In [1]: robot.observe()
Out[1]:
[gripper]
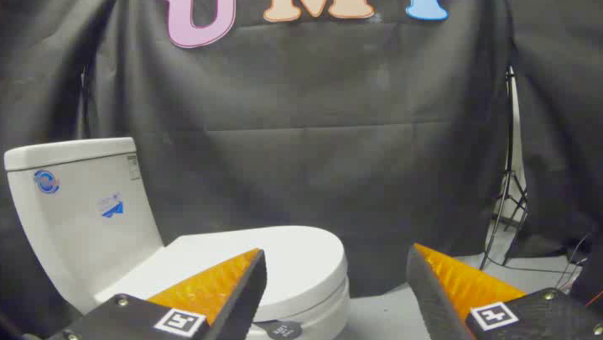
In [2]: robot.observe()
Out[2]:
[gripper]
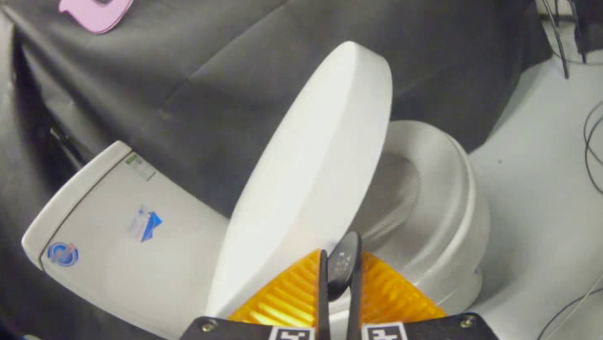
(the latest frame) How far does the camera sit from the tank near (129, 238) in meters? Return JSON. {"answer_m": 0.358}
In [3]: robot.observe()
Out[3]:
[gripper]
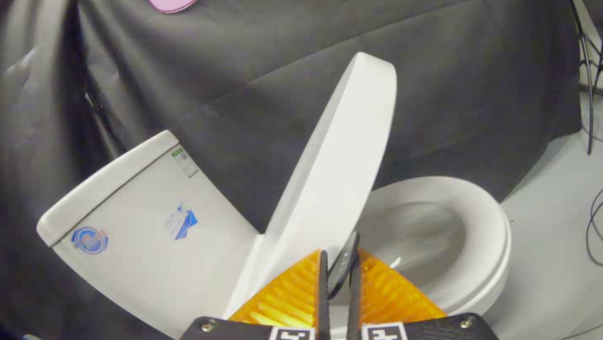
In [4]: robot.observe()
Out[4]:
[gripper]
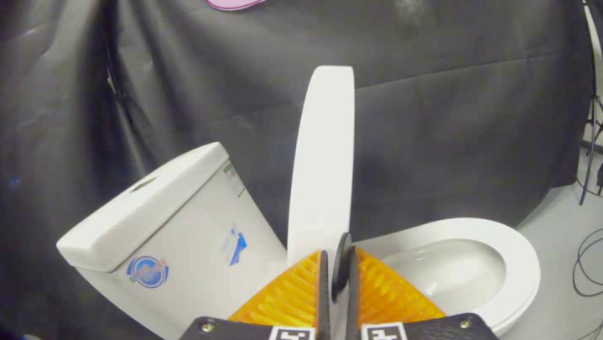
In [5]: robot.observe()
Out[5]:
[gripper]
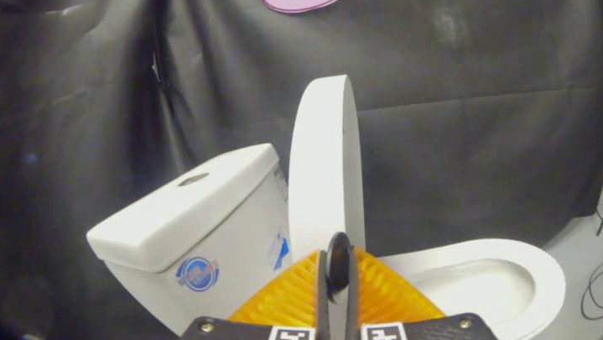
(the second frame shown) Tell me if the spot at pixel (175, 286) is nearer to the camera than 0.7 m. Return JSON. {"answer": true}
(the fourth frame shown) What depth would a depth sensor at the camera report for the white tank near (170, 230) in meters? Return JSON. {"answer_m": 0.276}
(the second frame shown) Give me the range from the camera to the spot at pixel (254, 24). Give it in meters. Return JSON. {"answer_m": 0.557}
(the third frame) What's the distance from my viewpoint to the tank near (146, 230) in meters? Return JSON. {"answer_m": 0.348}
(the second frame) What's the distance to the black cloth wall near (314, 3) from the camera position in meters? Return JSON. {"answer_m": 0.519}
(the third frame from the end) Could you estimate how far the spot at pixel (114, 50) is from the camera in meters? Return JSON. {"answer_m": 0.635}
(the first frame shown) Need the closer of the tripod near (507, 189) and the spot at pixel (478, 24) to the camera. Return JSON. {"answer": "spot at pixel (478, 24)"}
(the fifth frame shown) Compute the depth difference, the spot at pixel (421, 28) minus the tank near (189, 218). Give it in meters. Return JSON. {"answer_m": 0.320}
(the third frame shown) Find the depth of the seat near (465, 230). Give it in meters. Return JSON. {"answer_m": 0.307}
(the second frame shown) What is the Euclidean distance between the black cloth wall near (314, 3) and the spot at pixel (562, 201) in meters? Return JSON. {"answer_m": 0.801}
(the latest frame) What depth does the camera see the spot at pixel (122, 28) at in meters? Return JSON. {"answer_m": 0.458}
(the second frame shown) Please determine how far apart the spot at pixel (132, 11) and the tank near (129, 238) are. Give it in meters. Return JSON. {"answer_m": 0.654}
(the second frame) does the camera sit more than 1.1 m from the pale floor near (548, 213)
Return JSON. {"answer": false}
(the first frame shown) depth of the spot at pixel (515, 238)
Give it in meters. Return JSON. {"answer_m": 0.868}
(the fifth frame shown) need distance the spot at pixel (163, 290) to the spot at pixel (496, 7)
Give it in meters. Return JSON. {"answer_m": 0.895}
